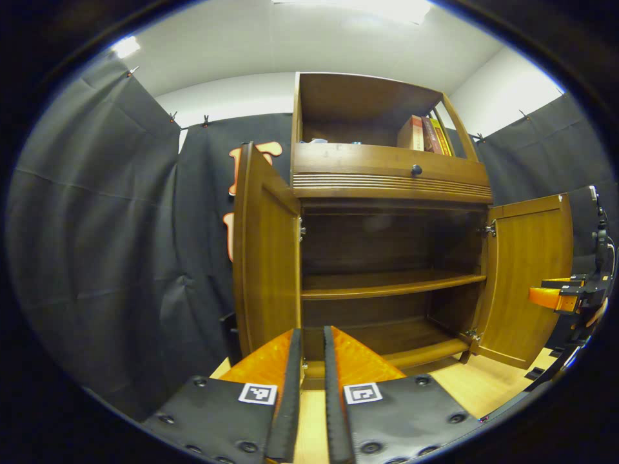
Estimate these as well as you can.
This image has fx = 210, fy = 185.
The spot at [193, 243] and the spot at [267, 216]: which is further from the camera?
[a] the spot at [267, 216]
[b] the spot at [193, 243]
[b]
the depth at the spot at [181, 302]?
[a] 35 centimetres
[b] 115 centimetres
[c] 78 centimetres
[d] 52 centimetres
[c]
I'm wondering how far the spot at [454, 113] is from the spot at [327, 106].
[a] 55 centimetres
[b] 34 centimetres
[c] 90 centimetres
[a]
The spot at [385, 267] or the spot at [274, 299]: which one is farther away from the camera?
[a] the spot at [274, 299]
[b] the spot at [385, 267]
[b]
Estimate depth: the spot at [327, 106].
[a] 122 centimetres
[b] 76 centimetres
[b]
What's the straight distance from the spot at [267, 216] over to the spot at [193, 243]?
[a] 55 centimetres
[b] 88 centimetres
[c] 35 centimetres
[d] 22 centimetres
[b]
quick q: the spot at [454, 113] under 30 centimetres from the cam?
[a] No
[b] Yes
[a]
